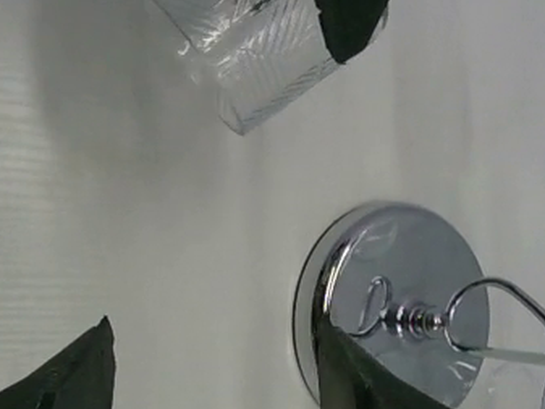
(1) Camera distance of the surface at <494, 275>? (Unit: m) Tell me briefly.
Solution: From the viewpoint of this photo, the surface at <494, 275> is 0.460 m away.
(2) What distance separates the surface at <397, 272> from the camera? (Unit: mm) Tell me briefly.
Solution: The camera is separated from the surface at <397, 272> by 384 mm.
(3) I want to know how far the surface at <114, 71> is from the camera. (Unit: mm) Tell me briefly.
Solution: In camera coordinates, the surface at <114, 71> has a depth of 324 mm.
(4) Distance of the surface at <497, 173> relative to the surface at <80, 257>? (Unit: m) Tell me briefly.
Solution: The surface at <80, 257> and the surface at <497, 173> sit about 0.309 m from each other.
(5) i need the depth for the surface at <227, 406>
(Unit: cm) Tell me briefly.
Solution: The depth of the surface at <227, 406> is 33.8 cm.
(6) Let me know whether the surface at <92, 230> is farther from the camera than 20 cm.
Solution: Yes
